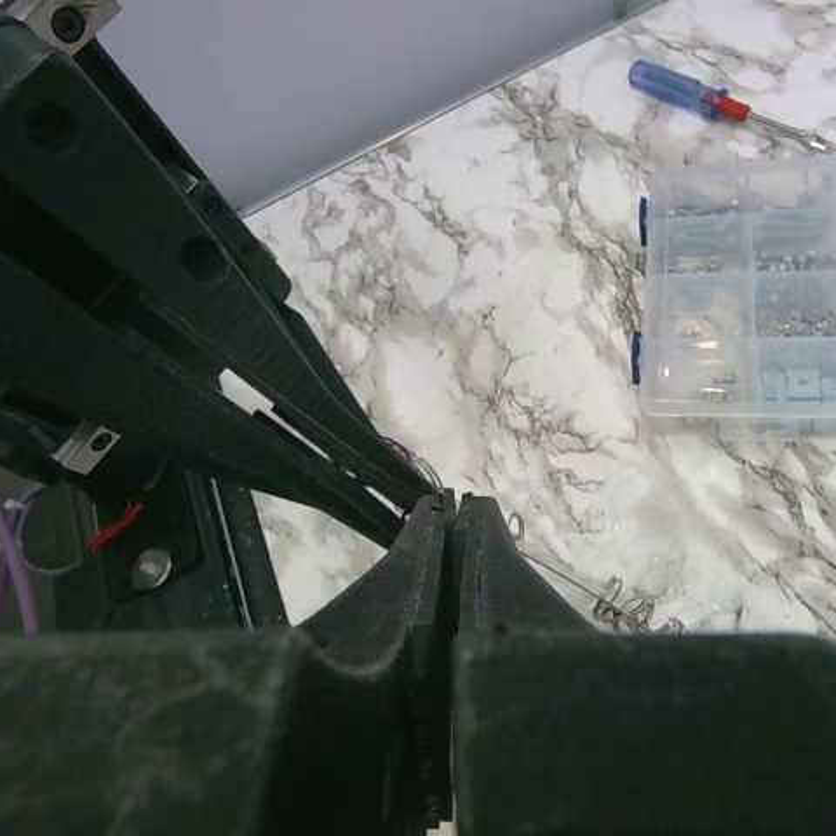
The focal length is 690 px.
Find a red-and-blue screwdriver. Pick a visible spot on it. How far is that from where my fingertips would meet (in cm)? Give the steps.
Where the fingertips would meet: pixel (466, 512), depth: about 14.9 cm
Red-and-blue screwdriver: pixel (652, 79), depth: about 58.9 cm
Ahead = object depth - fingertip depth = 58.9 - 14.9 = 44.0 cm
Right of the fingertips: about 14.4 cm
Down from the fingertips: about -31.8 cm
Distance = sqrt(ahead^2 + right^2 + down^2) = sqrt(44.0^2 + 14.4^2 + (-31.8)^2) = 56.2 cm
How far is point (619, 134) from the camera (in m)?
0.584
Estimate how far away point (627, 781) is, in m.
0.029
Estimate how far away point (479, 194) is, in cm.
58.7
